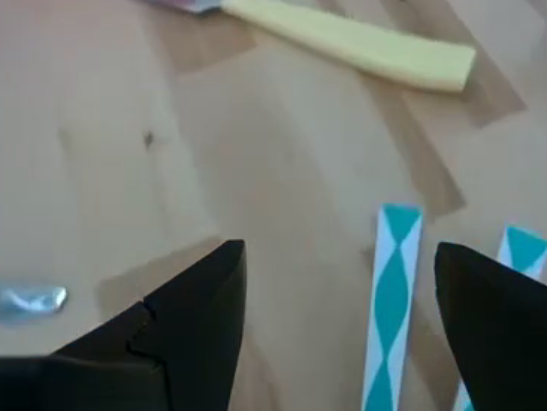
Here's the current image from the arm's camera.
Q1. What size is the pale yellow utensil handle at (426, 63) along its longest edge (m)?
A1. Looks like 0.10 m.

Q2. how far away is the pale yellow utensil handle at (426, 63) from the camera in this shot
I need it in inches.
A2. About 8 in from the camera.

